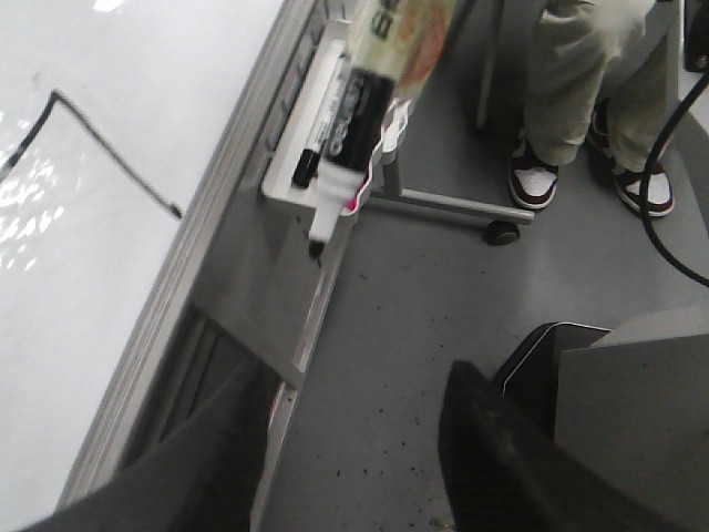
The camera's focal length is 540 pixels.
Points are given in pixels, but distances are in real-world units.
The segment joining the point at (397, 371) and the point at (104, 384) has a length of 34.3 in.
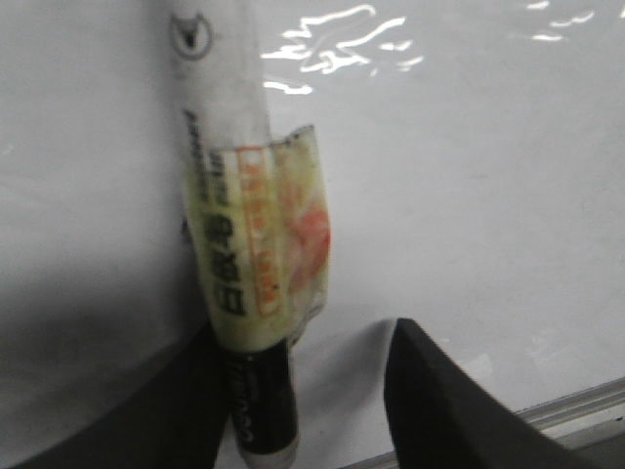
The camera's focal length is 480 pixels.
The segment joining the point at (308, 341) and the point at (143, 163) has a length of 2.5 in.
